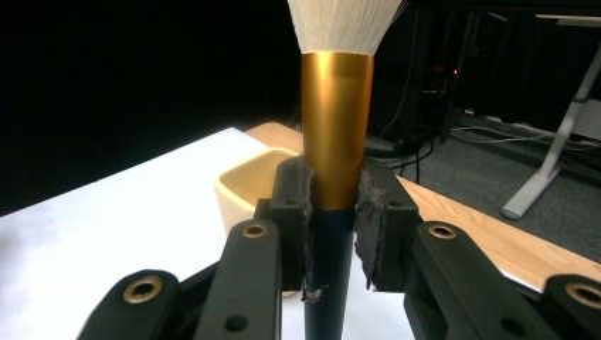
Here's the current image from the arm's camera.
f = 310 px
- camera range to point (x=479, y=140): 68.3 in
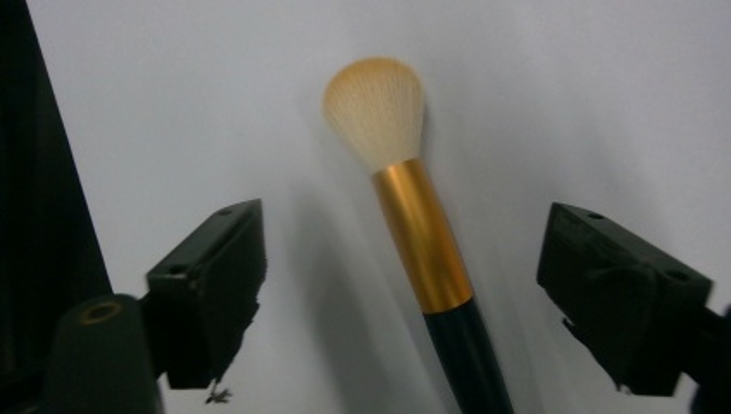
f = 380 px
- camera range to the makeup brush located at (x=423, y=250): 4.4 in
